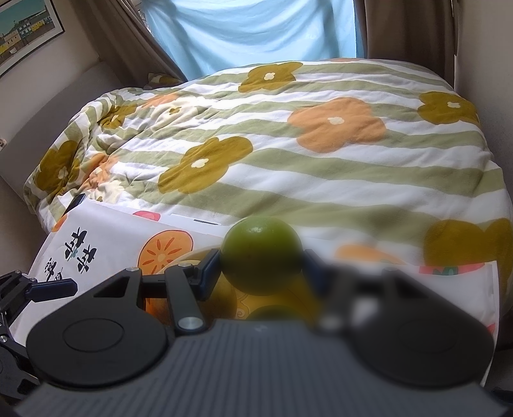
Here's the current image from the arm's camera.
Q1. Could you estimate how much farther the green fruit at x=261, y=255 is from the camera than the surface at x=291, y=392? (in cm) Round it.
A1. 8 cm

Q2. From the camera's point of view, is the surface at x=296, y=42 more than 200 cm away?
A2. no

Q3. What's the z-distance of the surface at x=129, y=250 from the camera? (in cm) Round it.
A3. 30 cm

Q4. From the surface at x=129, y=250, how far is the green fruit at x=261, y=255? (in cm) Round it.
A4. 26 cm

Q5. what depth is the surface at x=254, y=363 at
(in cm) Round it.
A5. 4 cm

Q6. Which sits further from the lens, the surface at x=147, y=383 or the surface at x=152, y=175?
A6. the surface at x=152, y=175

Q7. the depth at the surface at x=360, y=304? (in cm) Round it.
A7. 16 cm

